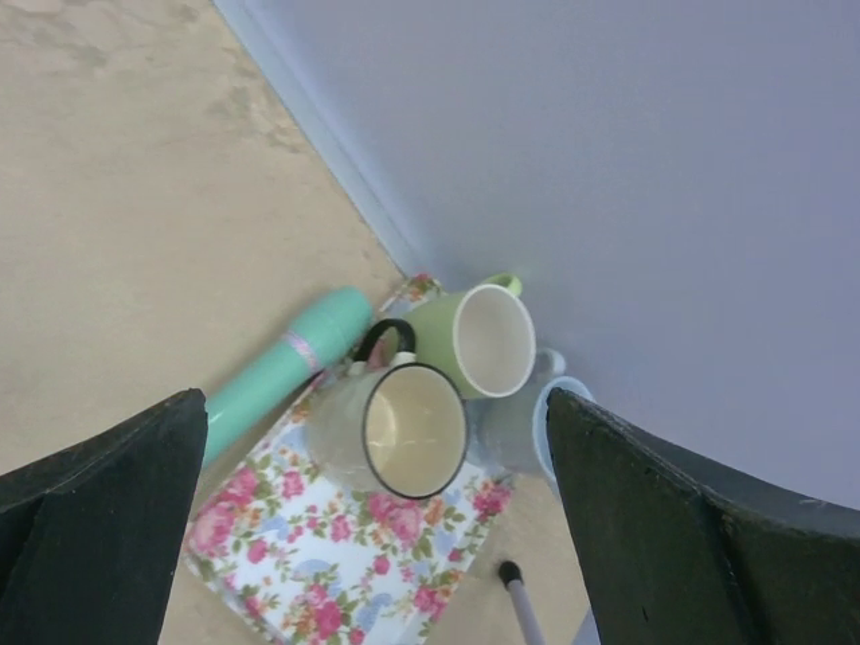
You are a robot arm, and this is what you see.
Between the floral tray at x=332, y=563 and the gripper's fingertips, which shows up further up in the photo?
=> The gripper's fingertips.
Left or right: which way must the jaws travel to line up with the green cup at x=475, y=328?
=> Right.
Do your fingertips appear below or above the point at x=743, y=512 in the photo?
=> Above.
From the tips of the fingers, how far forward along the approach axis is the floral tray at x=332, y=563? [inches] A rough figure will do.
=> About 4 in.
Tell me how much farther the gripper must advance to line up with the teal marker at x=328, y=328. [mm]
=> About 201 mm.
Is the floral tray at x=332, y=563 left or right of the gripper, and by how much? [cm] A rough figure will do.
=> Left 3 cm.
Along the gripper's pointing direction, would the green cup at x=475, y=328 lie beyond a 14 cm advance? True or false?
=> True.
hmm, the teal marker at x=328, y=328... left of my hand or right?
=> Left.
